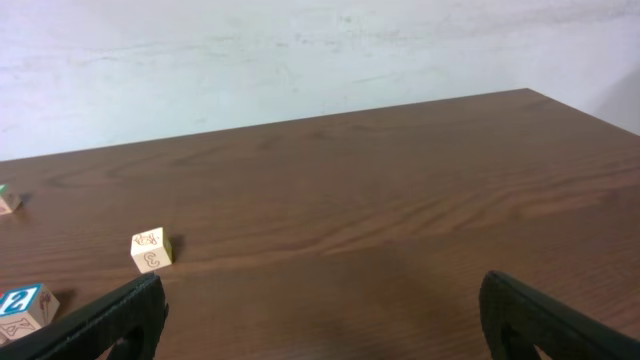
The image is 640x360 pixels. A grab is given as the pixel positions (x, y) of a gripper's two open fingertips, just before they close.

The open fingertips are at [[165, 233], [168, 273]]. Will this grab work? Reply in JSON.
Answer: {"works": true}

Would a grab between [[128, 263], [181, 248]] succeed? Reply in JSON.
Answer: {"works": true}

